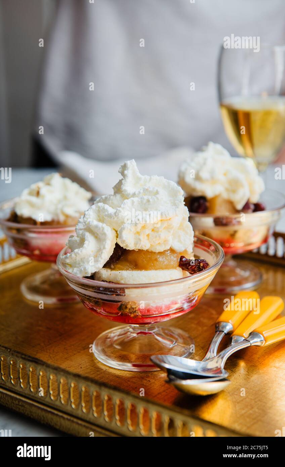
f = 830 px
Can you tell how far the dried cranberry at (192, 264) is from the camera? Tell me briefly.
Maybe 492 millimeters.
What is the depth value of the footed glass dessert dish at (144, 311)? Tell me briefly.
That's 477 millimeters.
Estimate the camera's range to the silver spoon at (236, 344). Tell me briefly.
Its depth is about 497 millimeters.
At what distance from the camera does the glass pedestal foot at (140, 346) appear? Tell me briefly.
Close to 516 millimeters.
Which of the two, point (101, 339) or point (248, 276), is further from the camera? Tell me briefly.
My answer is point (248, 276).
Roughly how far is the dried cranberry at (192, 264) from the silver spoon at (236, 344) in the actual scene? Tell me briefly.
The distance is about 55 millimeters.
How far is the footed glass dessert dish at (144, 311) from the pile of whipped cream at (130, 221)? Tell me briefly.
Best guess: 53 millimeters.
